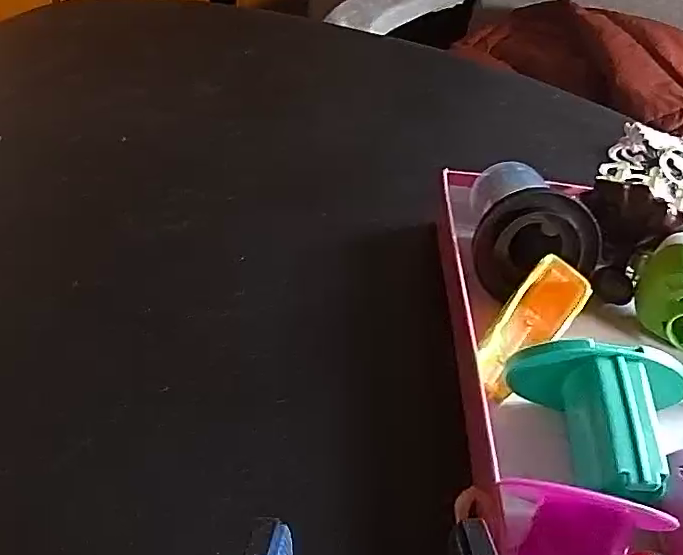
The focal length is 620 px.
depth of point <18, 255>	287 mm
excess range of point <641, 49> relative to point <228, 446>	495 mm
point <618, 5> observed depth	867 mm
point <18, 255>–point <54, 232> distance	24 mm
